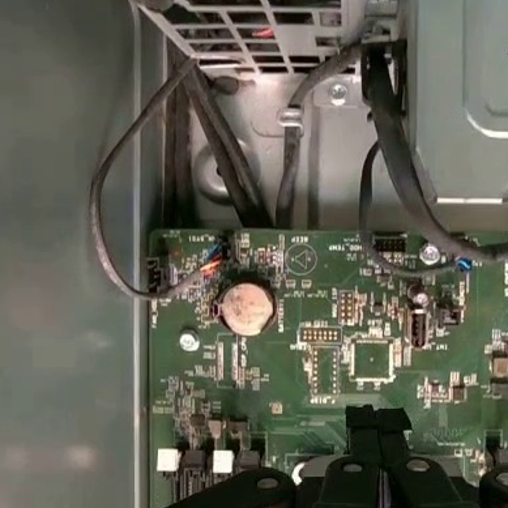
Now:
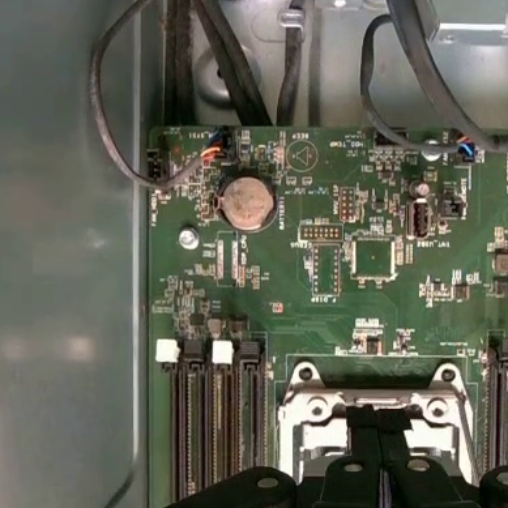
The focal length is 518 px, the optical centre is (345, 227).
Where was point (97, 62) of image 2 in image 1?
[97, 191]
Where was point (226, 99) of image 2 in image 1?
[225, 196]
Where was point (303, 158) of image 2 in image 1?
[302, 262]
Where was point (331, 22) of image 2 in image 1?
[329, 120]
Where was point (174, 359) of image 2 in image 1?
[175, 467]
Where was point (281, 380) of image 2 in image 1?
hidden
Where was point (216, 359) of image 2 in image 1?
[216, 469]
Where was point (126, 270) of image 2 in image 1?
[127, 379]
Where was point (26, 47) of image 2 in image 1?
[27, 206]
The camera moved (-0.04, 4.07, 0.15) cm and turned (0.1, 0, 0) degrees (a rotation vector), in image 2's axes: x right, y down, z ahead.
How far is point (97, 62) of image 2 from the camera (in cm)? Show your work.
Same point in image 1: (97, 191)
Lens distortion: small
Corrected for the turn = (97, 191) rotated by (-0.1, 0, 0) degrees = (97, 192)
Shift in y = 192 − 62 = 130 px
Pixels from centre = 192 − 227 = -35 px
Depth = (focal length × move down − pixels from centre × move ahead) / shift = (518 × 4.07 − (-35) × 0.15) / 130 = (2108.26 − (-5.25)) / 130 = 2113.51 / 130 = 16.3 cm
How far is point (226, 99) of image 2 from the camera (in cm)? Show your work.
Same point in image 1: (225, 196)
Lens distortion: small
Corrected for the turn = (225, 196) rotated by (-0.1, 0, 0) degrees = (225, 197)
Shift in y = 197 − 99 = 98 px
Pixels from centre = 197 − 227 = -30 px
Depth = (focal length × move down − pixels from centre × move ahead) / shift = (518 × 4.07 − (-30) × 0.15) / 98 = (2108.26 − (-4.5)) / 98 = 2112.76 / 98 = 21.6 cm
